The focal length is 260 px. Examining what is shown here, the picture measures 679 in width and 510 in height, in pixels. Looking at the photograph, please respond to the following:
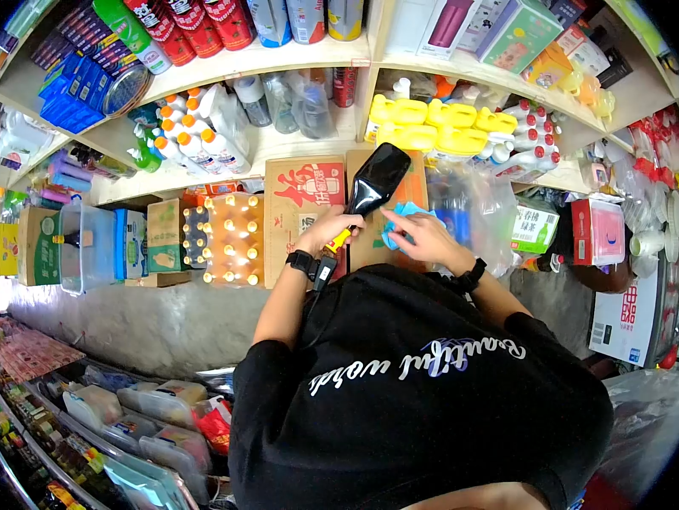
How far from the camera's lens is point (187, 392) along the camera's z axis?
39.88 inches

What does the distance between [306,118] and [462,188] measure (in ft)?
1.542

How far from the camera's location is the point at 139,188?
0.703m

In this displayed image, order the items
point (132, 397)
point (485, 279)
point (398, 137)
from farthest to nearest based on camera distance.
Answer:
point (132, 397), point (398, 137), point (485, 279)

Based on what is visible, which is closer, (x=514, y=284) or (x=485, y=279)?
(x=485, y=279)

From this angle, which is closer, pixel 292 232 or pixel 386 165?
pixel 386 165

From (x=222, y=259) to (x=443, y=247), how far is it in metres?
0.614

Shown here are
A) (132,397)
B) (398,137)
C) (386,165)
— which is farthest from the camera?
(132,397)

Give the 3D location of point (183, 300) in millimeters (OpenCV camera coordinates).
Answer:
(-907, 265, 1303)

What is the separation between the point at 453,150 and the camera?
0.602 meters

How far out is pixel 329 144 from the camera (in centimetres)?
74.2

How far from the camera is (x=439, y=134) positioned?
0.548m

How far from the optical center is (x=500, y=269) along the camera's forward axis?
0.555m

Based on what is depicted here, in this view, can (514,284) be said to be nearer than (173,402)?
No

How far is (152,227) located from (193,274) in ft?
1.714

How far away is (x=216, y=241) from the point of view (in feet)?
2.378

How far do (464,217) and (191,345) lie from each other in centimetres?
150.8

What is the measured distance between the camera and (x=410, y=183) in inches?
22.66

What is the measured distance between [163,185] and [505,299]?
100.8cm

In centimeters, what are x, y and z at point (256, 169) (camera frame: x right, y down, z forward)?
(-25.3, -26.1, 74.1)

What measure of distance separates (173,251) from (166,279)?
298mm

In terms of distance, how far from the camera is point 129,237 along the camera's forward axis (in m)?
0.867

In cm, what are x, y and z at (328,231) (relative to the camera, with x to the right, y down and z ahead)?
(-2.1, -4.4, 49.8)
